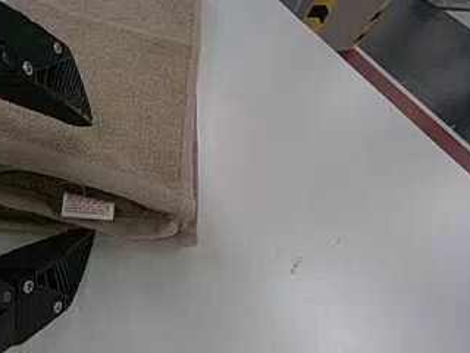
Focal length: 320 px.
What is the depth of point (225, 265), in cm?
21.3
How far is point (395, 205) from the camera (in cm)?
31.4
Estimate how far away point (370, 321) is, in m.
0.225
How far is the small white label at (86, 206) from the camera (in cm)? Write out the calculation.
True span ~ 2.9 cm
Endpoints: (61, 204), (114, 210)
Apparent span = sqrt((114 - 61)**2 + (210 - 204)**2) = 53 px
Distance from the camera = focal length * true span / apparent span = 320 * 2.9 / 53 = 17.5 cm
